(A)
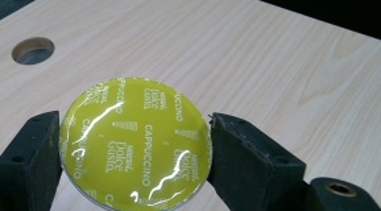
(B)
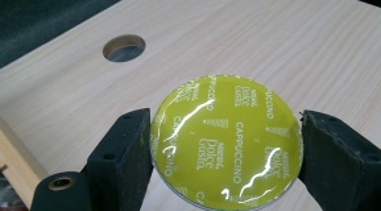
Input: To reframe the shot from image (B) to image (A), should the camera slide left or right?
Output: right
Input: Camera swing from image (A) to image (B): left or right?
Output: left
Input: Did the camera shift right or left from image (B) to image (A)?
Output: right
